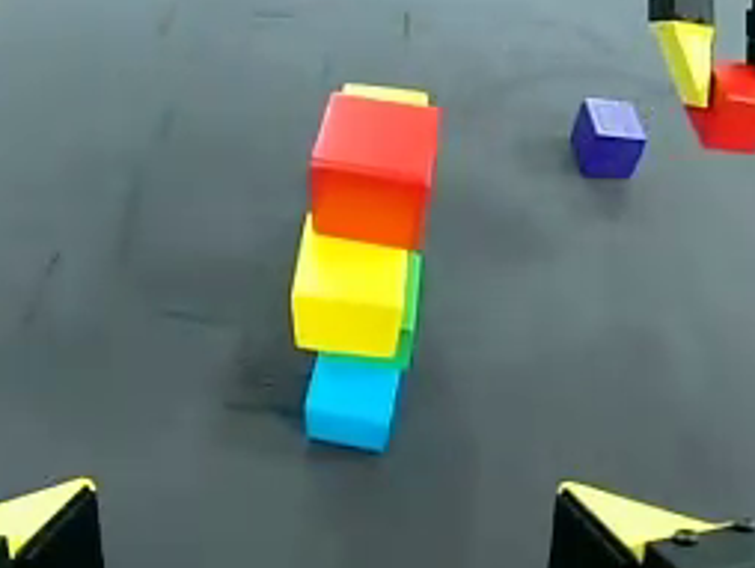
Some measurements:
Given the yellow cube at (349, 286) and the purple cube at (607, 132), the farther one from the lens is the purple cube.
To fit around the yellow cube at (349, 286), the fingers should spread 3.1 cm.
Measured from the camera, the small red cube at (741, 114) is 21.2 cm away.
